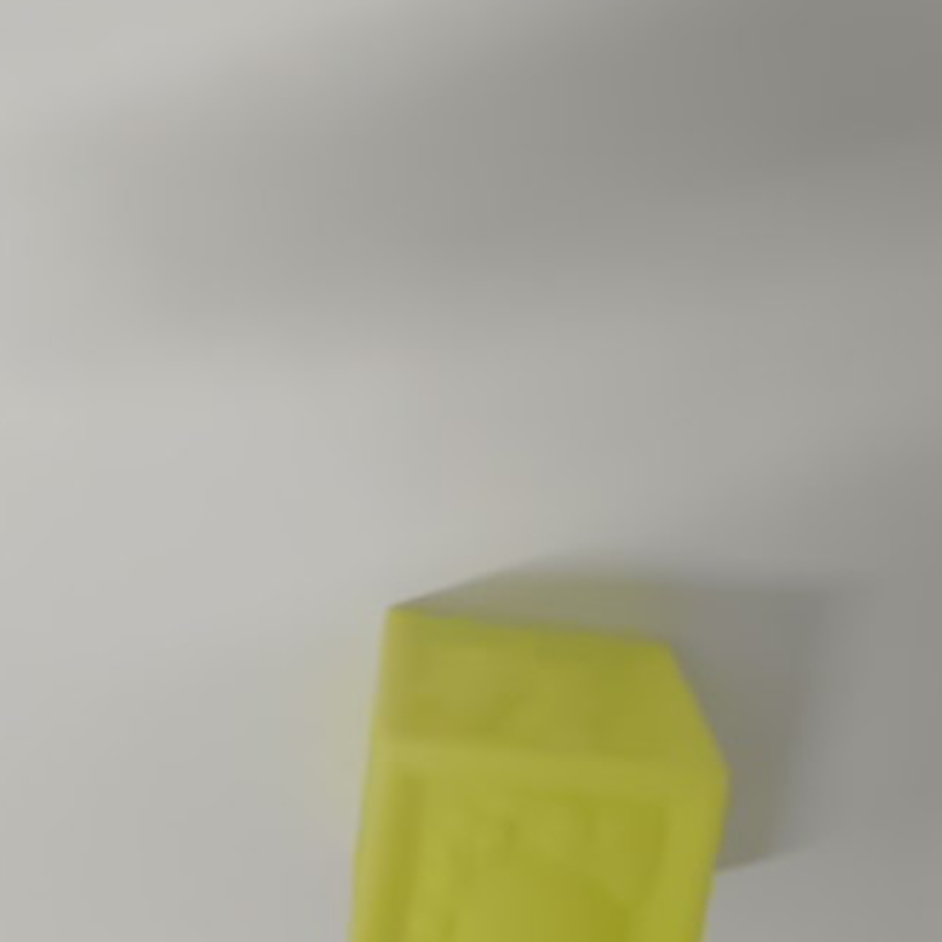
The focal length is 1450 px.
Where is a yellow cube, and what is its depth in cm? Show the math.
Pixel: (545, 797)
Edges: (361, 822), (711, 864)
Apparent span = sqrt((711 - 361)^2 + (864 - 822)^2) = 353 px
Physical span ≈ 5.5 cm
Distance from the camera = focal length * physical span / apparent span = 1450 * 5.5 / 353 = 22.6 cm
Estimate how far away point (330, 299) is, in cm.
25.6
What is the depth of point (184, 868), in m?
0.29
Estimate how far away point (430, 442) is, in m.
0.26
